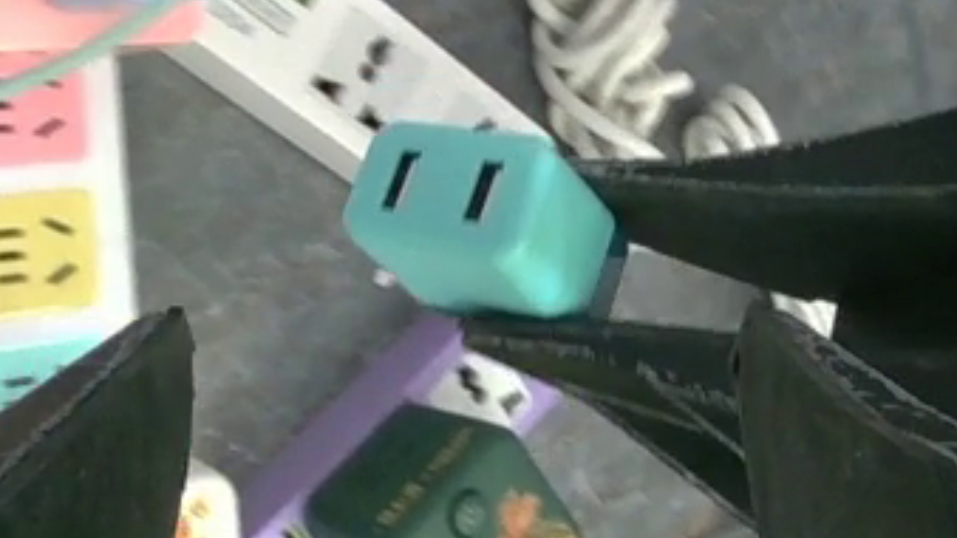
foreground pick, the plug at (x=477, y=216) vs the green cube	the plug
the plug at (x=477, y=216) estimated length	5.2 cm
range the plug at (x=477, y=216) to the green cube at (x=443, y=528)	16.5 cm
